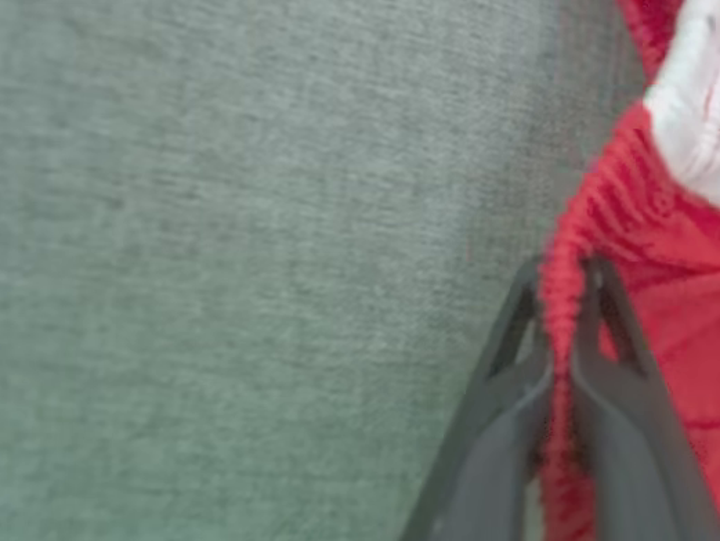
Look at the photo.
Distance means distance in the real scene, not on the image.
Q1. Next, the distance between point (55, 448) and point (339, 85). Round it.
A1. About 6 centimetres apart.

Q2. How far off is point (289, 263) from whoever took this picture? Round it.
A2. Roughly 11 centimetres from the viewpoint.

Q3. Which is the far one, point (241, 377) or point (492, 428)?
A3. It would be point (241, 377).

